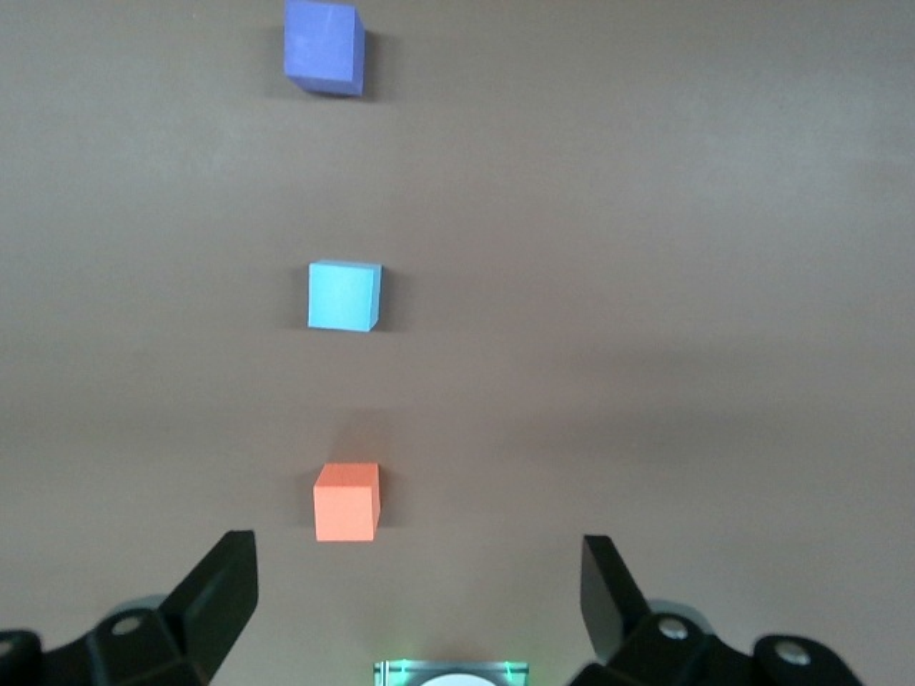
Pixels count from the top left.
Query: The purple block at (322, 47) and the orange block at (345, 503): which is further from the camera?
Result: The orange block
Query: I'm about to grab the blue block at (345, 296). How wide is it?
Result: 67 millimetres
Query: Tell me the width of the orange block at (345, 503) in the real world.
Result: 68 millimetres
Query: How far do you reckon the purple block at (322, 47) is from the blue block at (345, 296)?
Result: 218 millimetres
